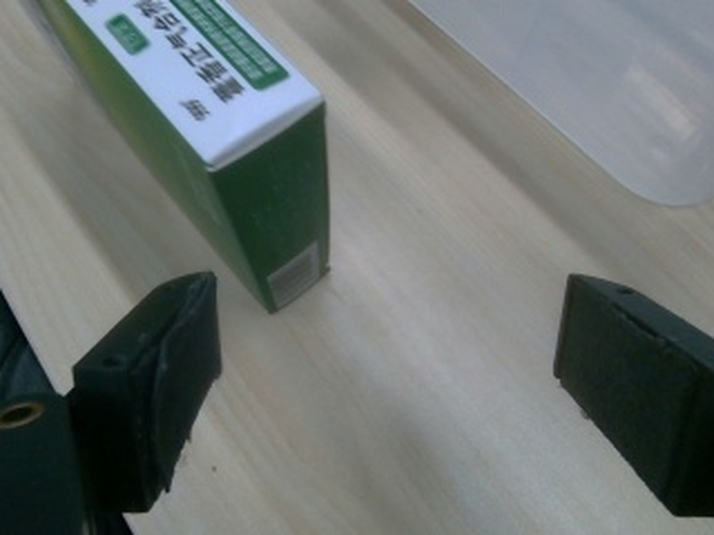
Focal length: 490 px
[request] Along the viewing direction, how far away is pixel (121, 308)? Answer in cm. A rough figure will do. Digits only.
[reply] 17
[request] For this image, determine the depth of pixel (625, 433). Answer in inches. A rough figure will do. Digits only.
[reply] 3
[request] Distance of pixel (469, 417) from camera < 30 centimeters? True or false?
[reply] True
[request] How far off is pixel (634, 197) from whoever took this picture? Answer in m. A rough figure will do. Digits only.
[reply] 0.20
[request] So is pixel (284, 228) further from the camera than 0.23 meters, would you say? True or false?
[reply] False
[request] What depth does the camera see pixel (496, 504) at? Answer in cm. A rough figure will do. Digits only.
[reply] 15
